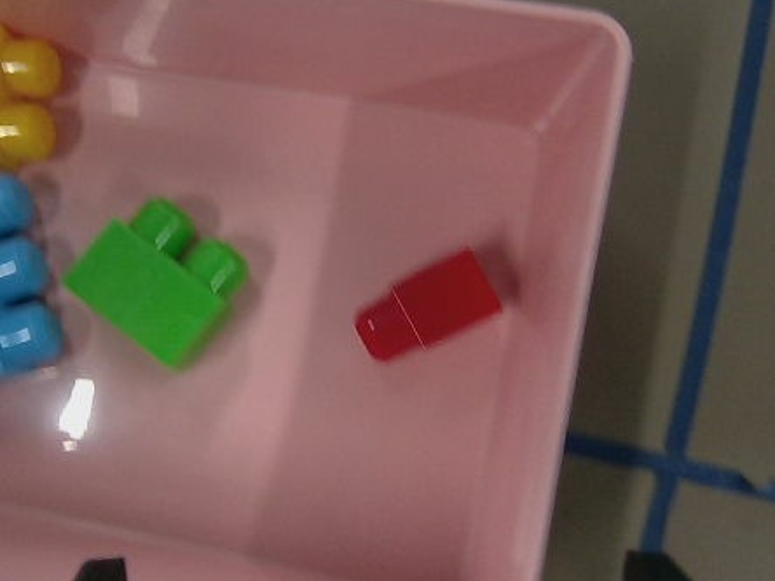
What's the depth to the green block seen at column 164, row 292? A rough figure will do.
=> 0.37 m
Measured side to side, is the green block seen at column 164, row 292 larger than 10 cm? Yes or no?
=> No
